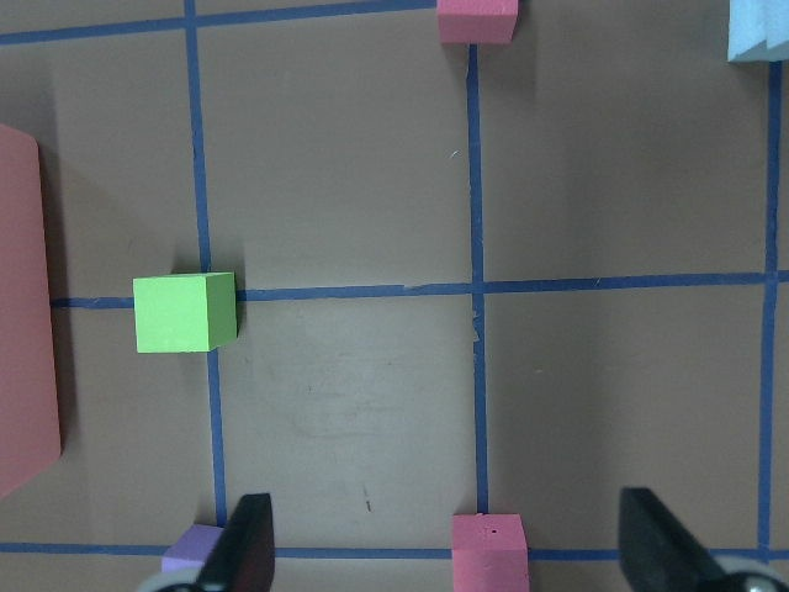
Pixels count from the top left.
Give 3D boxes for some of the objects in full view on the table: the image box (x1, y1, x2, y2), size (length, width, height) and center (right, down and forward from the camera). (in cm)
green cube: [133, 273, 237, 353], [6.4, 6.0, 6.7], [-16.9, 1.1, 48.0] cm

